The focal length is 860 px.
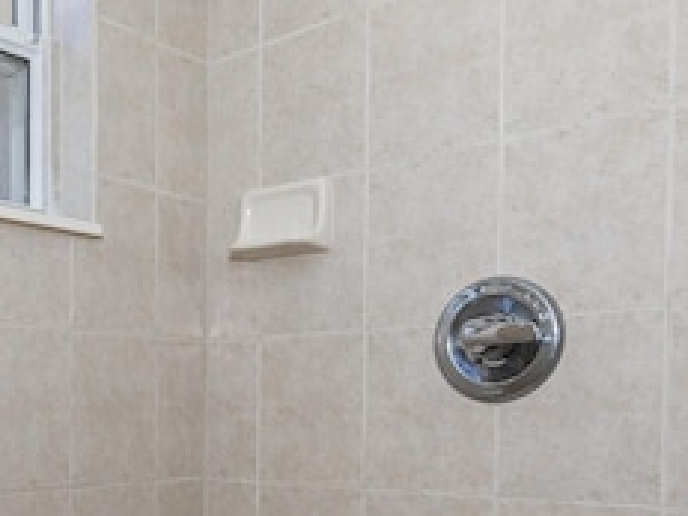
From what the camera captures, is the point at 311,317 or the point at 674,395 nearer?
the point at 674,395

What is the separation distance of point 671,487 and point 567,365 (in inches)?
7.9

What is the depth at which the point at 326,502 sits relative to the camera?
147 centimetres

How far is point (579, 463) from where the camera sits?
4.24 feet

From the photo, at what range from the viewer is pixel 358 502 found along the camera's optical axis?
1442mm

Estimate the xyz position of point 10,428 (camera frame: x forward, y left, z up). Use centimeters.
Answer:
(125, 51, -26)

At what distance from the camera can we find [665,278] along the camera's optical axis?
128cm

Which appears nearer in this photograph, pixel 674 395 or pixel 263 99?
pixel 674 395

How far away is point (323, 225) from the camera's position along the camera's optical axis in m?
1.50

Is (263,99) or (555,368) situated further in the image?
(263,99)

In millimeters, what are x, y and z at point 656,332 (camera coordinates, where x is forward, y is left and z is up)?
(1269, -384, -106)

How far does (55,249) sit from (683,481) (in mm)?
946

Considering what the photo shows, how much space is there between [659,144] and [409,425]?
508 mm

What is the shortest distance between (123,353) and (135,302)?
3.8 inches

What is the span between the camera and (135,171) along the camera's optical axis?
60.1 inches

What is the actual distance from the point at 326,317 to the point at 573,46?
0.52 metres

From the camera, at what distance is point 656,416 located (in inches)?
49.5

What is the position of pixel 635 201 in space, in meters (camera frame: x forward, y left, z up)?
(1.31, -0.36, 0.06)

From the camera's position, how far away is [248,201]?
159 cm

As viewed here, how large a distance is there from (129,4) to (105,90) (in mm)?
173

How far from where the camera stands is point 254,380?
1.57m
